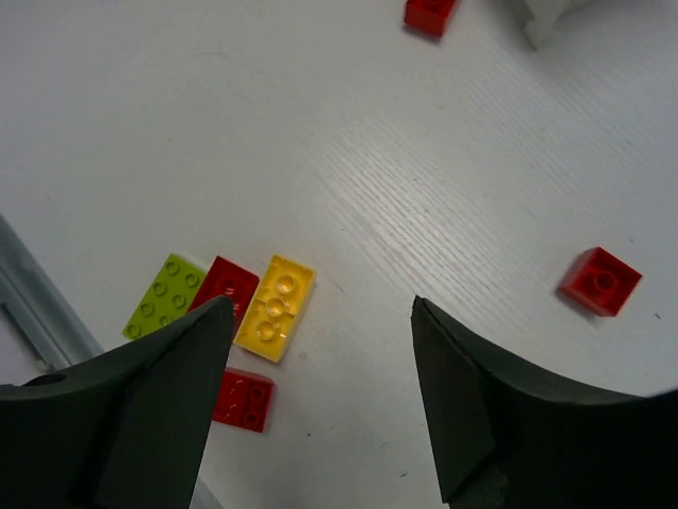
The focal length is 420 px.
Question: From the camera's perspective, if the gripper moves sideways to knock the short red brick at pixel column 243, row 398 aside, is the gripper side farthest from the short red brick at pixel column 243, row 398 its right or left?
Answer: right

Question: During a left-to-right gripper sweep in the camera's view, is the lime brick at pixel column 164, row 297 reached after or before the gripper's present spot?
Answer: before

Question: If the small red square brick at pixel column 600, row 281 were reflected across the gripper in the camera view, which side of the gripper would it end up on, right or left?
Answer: left

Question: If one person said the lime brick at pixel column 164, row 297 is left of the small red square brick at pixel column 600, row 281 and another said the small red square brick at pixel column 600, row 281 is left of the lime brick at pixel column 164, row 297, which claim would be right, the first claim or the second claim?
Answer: the first claim

